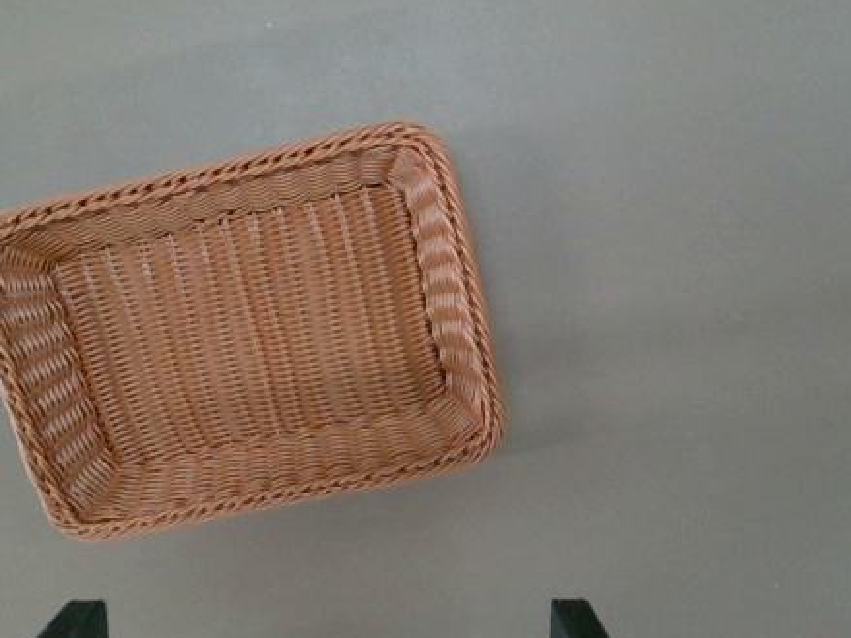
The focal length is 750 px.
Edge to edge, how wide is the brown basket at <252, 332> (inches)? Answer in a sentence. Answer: For the brown basket at <252, 332>, the width is 9 in.
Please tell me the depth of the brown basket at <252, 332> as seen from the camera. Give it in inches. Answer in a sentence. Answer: The camera sees the brown basket at <252, 332> at a depth of 23 in.
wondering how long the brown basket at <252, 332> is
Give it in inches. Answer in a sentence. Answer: The object referred to as the brown basket at <252, 332> is roughly 14 in long.
